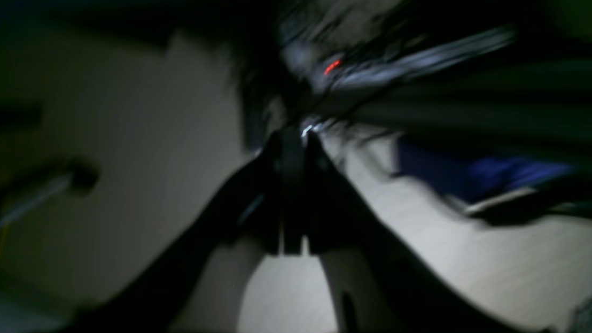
In this photo, of point (296, 168) and point (539, 131), the one closer to the camera is point (296, 168).
Of point (465, 124) and point (540, 106), the shallower in depth is point (540, 106).
The camera sees point (565, 113) at a depth of 17.0 cm.
Of point (513, 117) and point (451, 177), nearest the camera position is point (513, 117).
Point (513, 117) and point (540, 106) sit about 1.8 cm from each other.
The segment joining point (451, 177) and point (465, 124) has a length of 4.6 cm.
